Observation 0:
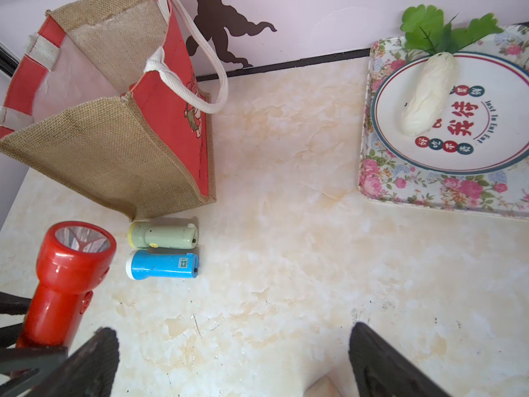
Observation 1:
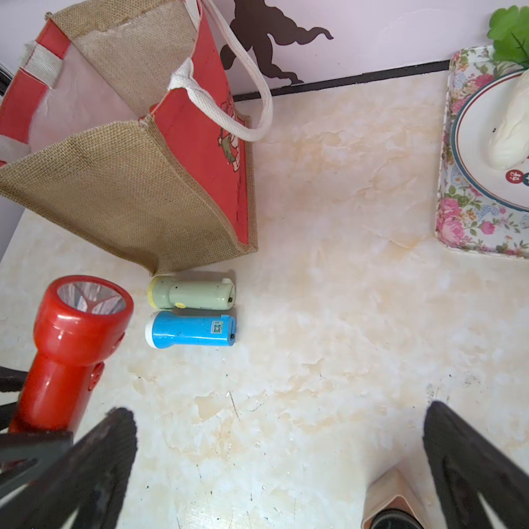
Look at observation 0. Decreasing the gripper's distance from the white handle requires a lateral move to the left.
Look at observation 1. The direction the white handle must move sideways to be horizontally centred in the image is right.
